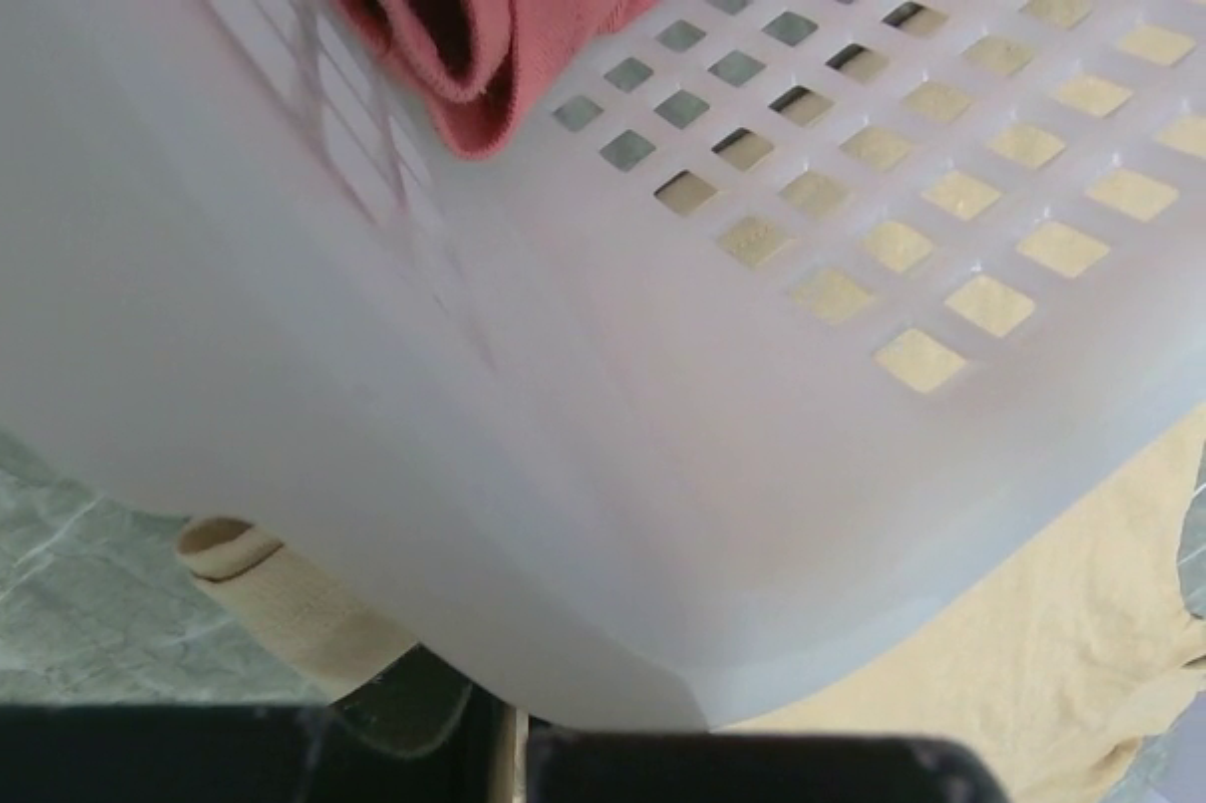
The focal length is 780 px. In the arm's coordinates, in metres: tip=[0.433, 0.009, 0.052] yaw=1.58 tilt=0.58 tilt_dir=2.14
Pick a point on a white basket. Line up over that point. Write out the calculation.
White basket: pixel (668, 399)
Spot straight below the gripper: (458, 479)
Offset right in the picture ≈ 0.005 m
Offset up in the picture ≈ 0.050 m
Picture right, in the arm's axes = (cos(yaw), sin(yaw)) = (cos(1.58), sin(1.58)) = (-0.009, 1.000)
Picture up, in the arm's axes = (-sin(yaw), cos(yaw)) = (-1.000, -0.009)
Move = offset right × picture right + offset up × picture up = 0.005 × (-0.009, 1.000) + 0.050 × (-1.000, -0.009) = (-0.050, 0.005) m
New position = tip + move = (0.433, 0.009) + (-0.050, 0.005) = (0.383, 0.014) m
Distance to move = √((-0.050)² + 0.005²) = 0.050 m
Already lined up (within 0.02 m)? 0.050 ≥ 0.02, so no
